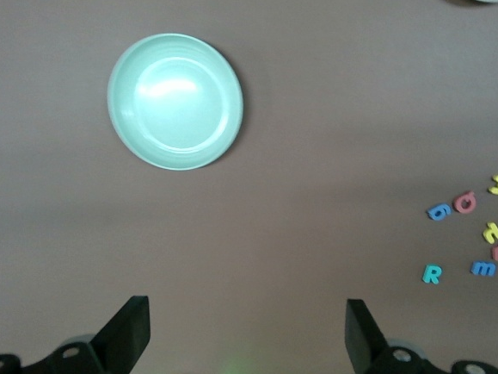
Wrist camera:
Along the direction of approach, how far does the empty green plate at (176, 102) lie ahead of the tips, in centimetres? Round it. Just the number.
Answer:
37
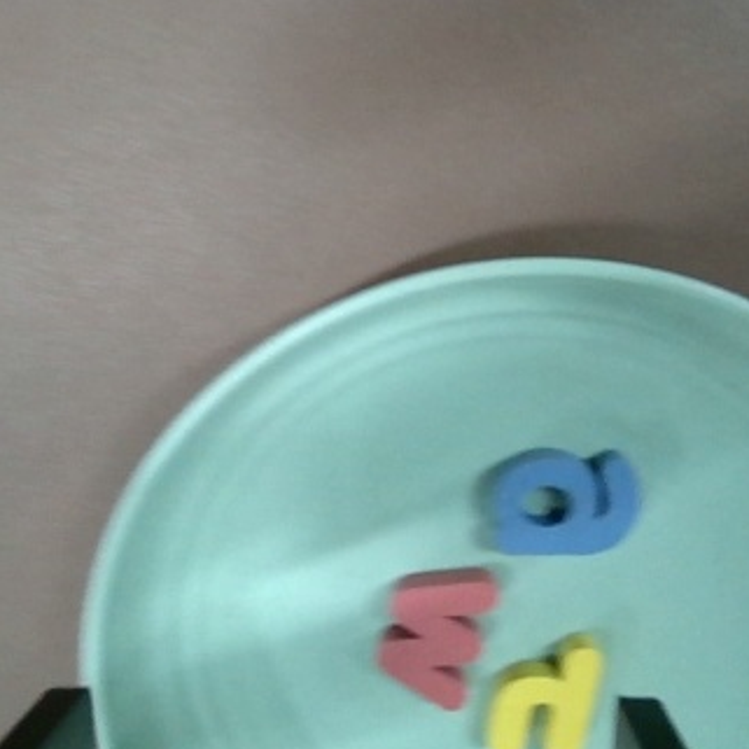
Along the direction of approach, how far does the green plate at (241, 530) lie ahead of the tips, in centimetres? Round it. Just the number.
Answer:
5
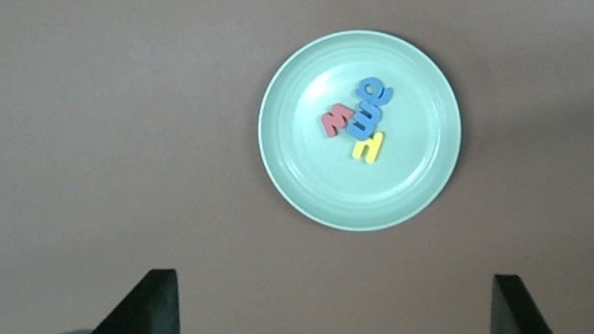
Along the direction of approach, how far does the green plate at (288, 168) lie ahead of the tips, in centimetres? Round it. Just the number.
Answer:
38
